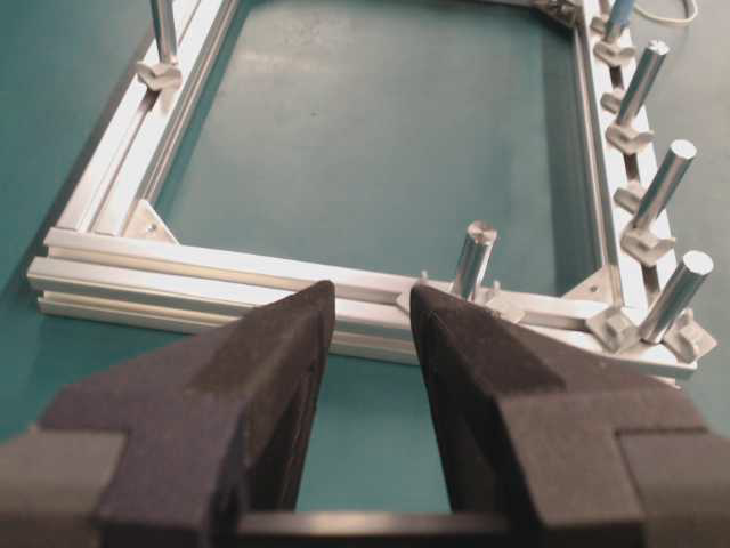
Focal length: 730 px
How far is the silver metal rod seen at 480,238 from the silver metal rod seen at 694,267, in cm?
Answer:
Straight-line distance, the silver metal rod seen at 480,238 to the silver metal rod seen at 694,267: 8.6cm.
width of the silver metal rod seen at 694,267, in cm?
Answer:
In reality, the silver metal rod seen at 694,267 is 1.2cm wide.
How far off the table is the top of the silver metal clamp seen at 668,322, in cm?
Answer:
The top of the silver metal clamp seen at 668,322 is 7.9cm above the table.
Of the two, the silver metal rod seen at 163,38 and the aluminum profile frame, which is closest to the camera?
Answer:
The nearer to the camera, of the silver metal rod seen at 163,38 and the aluminum profile frame, is the aluminum profile frame.
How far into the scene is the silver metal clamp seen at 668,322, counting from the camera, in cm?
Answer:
The silver metal clamp seen at 668,322 sits 31.8cm from the camera.
